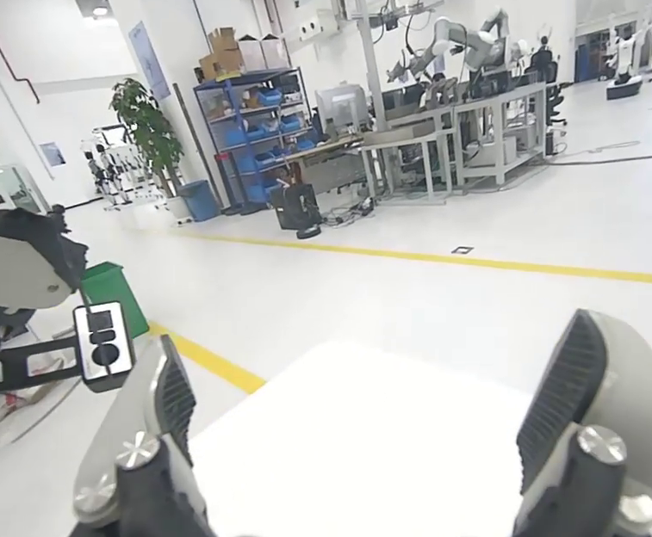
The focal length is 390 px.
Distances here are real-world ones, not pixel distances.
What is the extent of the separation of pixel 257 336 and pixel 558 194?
263.2cm

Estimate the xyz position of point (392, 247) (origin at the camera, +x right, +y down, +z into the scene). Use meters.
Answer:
(0.520, -0.137, 2.924)

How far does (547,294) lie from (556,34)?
18.347 ft

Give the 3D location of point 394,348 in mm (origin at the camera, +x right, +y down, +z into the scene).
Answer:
(326, 383, 1750)

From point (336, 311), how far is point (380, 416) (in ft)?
5.81

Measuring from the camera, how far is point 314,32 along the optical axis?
591.2cm

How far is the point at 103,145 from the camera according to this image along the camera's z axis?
20.054 feet

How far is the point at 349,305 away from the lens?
224.6cm

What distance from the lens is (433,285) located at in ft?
7.25

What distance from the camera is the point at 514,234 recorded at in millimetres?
2580

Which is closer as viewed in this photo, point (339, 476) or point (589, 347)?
point (589, 347)

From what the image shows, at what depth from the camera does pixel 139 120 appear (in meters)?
4.84

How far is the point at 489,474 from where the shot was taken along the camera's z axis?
339 millimetres

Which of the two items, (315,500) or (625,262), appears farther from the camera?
(625,262)

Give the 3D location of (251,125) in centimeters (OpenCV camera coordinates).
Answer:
(-79.1, -153.7, 451.8)

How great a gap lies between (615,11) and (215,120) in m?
5.82

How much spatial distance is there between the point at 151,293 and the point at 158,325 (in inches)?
28.02

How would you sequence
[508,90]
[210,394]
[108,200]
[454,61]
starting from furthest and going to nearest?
1. [108,200]
2. [454,61]
3. [508,90]
4. [210,394]

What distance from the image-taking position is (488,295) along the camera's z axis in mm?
1948

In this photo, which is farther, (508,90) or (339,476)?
(508,90)

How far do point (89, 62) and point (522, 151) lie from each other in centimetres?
642.7

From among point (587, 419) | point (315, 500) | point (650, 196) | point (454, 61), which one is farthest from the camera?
point (454, 61)

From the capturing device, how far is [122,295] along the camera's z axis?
237.3 cm
